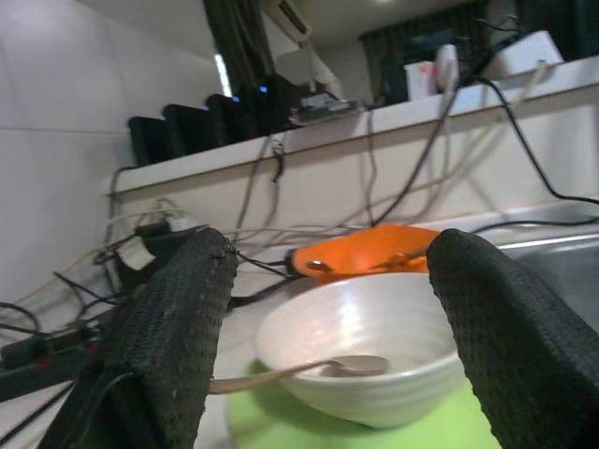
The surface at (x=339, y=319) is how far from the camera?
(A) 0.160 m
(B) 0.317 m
B

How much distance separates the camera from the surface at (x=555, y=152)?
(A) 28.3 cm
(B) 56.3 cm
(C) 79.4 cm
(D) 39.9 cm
B

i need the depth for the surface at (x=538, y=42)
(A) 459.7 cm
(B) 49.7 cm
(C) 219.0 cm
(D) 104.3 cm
B

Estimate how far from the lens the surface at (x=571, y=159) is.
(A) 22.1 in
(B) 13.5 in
A

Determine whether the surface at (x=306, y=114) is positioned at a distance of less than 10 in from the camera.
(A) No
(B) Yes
A

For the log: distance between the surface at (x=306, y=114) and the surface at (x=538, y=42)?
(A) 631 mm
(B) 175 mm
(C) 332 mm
C

